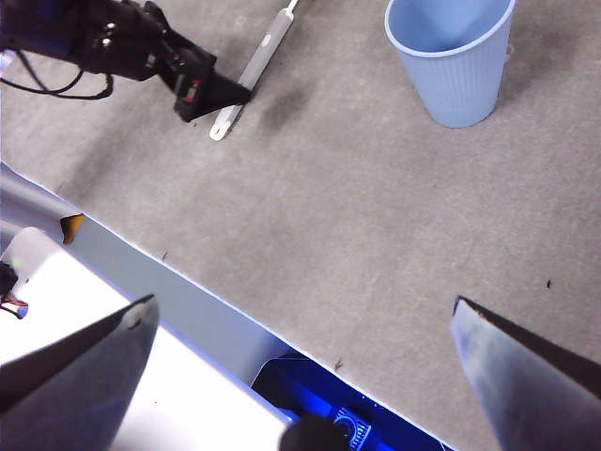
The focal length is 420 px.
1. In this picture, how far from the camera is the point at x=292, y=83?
Approx. 457 millimeters
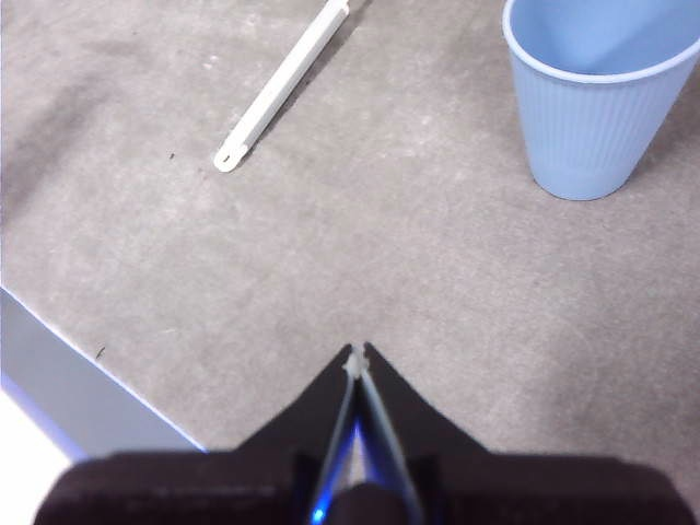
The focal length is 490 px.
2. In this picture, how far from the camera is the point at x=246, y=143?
Approx. 369 millimeters
